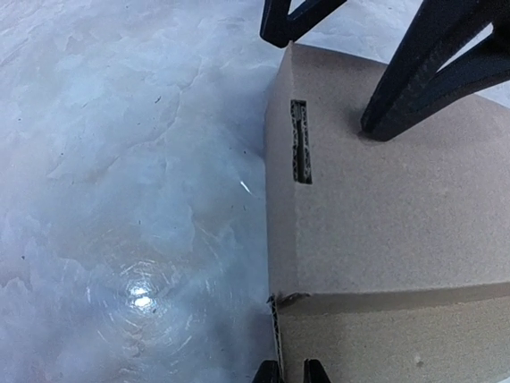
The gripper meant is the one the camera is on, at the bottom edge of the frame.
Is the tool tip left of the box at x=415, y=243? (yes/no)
yes
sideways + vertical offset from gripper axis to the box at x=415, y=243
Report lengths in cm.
right 3.8 centimetres, up 3.9 centimetres
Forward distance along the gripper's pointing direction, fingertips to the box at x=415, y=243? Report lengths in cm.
1.5 centimetres
